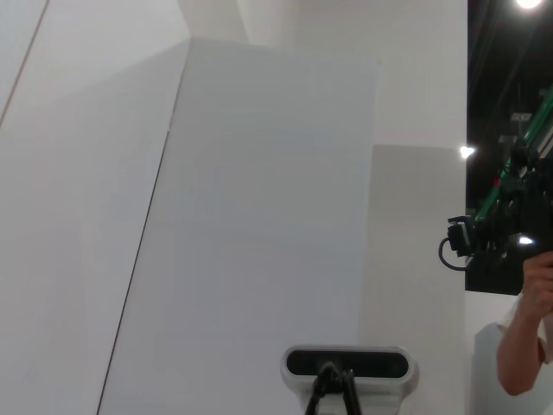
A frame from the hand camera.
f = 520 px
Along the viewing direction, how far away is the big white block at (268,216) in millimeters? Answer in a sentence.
The camera is 911 millimeters from the big white block at (268,216).
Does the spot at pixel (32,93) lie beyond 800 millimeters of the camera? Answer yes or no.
No
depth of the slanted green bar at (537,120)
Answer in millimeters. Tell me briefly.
3860 millimeters from the camera.
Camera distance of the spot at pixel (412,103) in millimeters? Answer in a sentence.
Its depth is about 2056 millimeters.
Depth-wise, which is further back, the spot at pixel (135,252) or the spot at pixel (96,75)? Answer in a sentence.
The spot at pixel (135,252) is further away.
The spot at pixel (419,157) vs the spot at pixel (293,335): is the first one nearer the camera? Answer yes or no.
No
